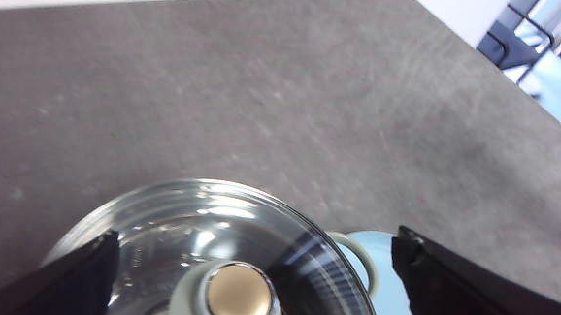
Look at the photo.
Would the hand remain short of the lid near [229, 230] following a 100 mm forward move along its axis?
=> Yep
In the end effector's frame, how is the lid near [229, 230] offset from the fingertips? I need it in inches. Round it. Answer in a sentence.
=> It's 1 in to the left, 5 in down and 8 in forward in the gripper's frame.
